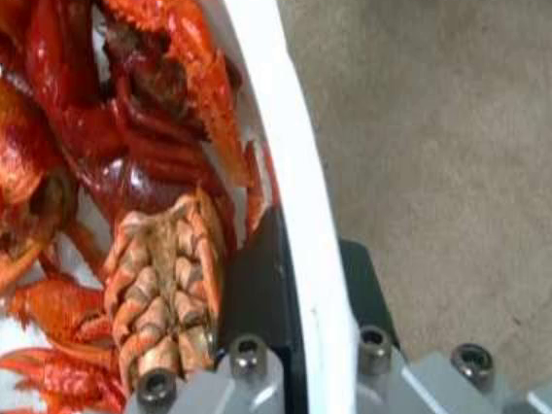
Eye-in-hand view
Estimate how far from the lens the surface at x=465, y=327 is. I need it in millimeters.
692
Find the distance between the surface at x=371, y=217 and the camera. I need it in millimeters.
724
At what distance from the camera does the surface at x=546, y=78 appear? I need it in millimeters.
662
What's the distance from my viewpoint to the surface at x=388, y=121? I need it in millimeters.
716
